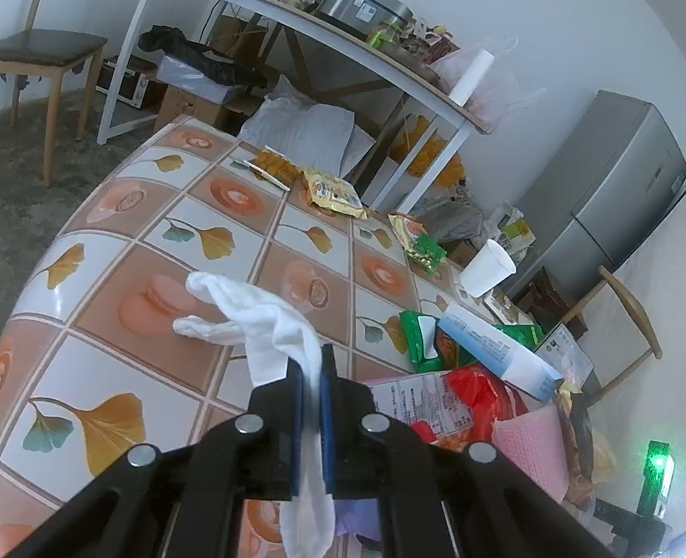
<question>How far away from the viewer does the cluttered white-framed desk at (x=249, y=6) sit?</question>
<answer>711 millimeters</answer>
<question>Depth reading at the table at (x=93, y=257)?</question>
<answer>199 millimeters</answer>
<question>Calculate the distance from the cluttered white-framed desk at (x=249, y=6) to the spot at (x=341, y=310).</question>
<answer>919 millimeters</answer>
<question>Please report the distance between the lens and the spot at (x=341, y=310).</question>
<answer>319 millimeters</answer>
<question>Camera distance of the spot at (x=20, y=365)?</question>
<answer>121 millimeters</answer>
